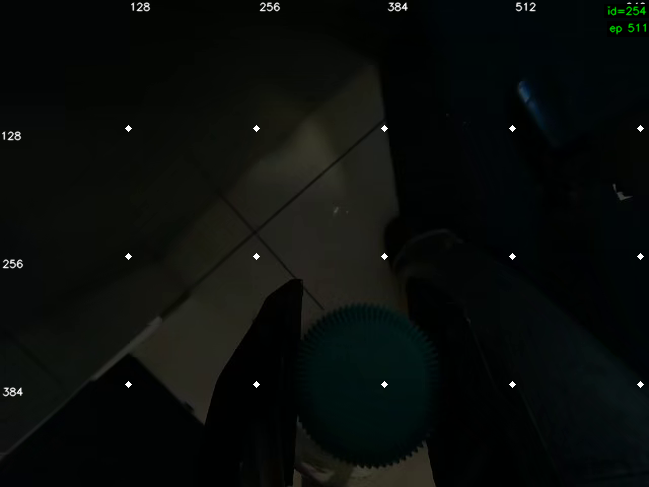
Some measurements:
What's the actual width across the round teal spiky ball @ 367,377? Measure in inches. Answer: 1.0
